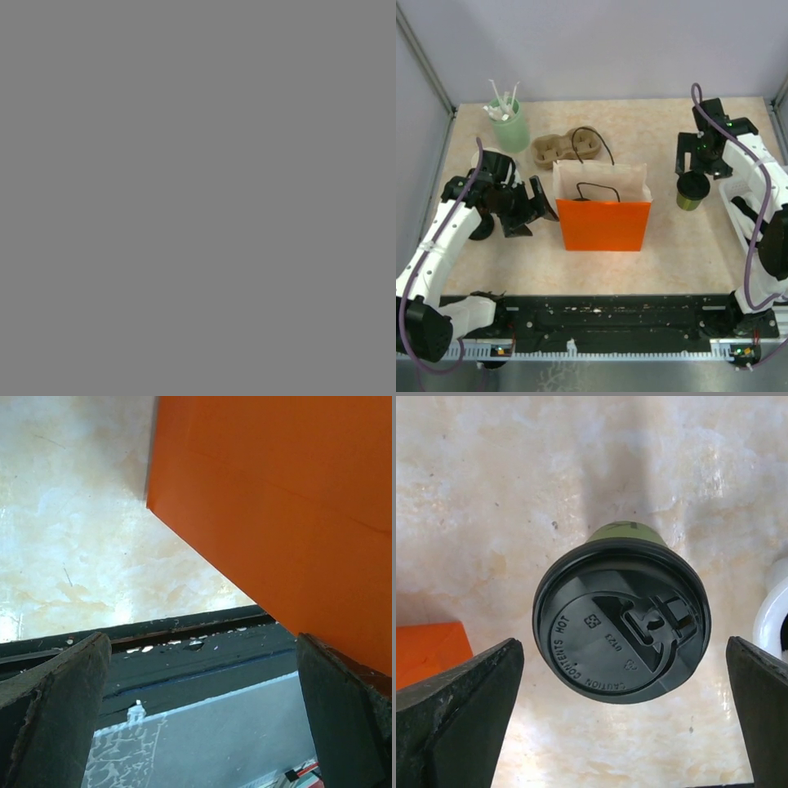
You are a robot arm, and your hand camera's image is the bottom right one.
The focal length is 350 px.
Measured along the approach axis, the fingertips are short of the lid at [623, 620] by 1.6 cm.
